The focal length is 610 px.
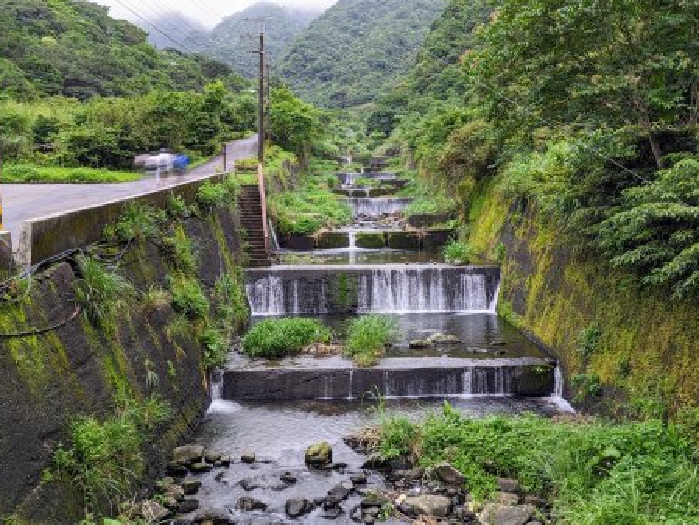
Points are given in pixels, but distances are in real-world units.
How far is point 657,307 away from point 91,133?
2414 centimetres

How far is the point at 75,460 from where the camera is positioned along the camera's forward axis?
20.7 feet

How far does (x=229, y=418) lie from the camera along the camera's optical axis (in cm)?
1095

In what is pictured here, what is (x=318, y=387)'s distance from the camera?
11801 millimetres

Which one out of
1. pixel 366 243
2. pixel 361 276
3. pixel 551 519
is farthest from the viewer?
pixel 366 243

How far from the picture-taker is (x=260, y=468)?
901 cm

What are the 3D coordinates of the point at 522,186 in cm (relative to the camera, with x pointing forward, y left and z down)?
(1619, -457, -202)

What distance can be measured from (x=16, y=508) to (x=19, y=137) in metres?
24.8

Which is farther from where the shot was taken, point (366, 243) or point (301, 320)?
point (366, 243)

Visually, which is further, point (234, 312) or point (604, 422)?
point (234, 312)

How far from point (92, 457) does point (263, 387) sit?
539 cm

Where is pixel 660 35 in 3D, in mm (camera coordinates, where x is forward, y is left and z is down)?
(9196, -4680, -3416)

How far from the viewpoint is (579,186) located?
36.0 ft

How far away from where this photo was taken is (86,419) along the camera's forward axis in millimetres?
6753

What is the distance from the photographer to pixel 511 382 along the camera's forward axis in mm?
11894

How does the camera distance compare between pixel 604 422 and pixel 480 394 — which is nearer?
pixel 604 422

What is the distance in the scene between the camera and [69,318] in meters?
7.24

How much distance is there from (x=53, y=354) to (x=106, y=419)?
1159 mm

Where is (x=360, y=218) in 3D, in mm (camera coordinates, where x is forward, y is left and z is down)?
(28966, -518, -2057)

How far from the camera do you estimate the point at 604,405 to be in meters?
10.0

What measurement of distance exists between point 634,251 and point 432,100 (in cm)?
4193

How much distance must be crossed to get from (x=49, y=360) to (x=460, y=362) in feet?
25.8

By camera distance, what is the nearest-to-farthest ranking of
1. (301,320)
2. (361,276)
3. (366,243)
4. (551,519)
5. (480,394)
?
(551,519) → (480,394) → (301,320) → (361,276) → (366,243)
